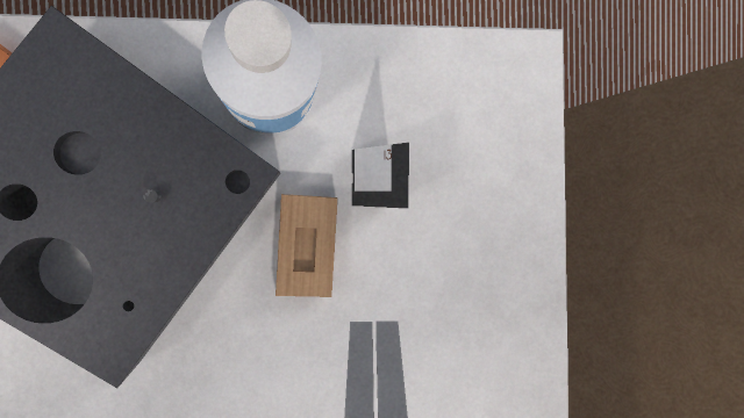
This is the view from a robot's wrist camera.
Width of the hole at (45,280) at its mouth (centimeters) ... 5
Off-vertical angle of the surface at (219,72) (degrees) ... 36
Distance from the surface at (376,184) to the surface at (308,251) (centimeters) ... 7
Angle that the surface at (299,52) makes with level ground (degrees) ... 54
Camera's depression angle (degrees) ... 80
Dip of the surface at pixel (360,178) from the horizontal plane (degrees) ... 65
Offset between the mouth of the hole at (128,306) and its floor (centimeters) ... 1
